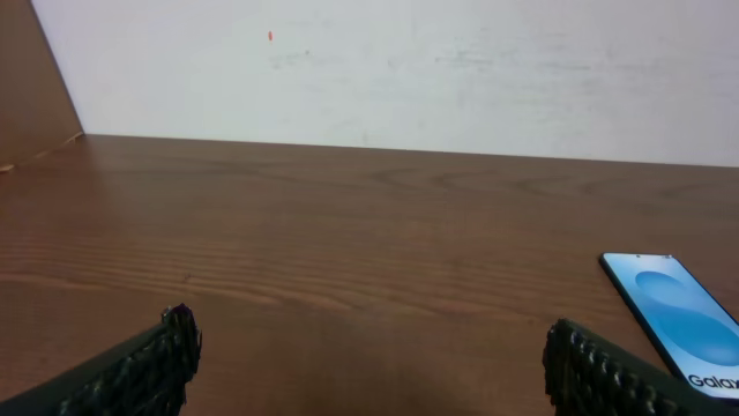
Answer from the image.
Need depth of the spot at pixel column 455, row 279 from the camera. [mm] Approximately 356mm.
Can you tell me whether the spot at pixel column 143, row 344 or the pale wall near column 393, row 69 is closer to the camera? Going with the spot at pixel column 143, row 344.
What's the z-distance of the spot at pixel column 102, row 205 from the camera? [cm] Around 45.7cm.
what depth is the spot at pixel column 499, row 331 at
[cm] 30.5cm or so.
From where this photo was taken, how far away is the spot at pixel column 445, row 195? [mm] It's 491mm away.
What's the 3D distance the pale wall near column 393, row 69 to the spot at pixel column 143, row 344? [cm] It comes to 53.6cm.
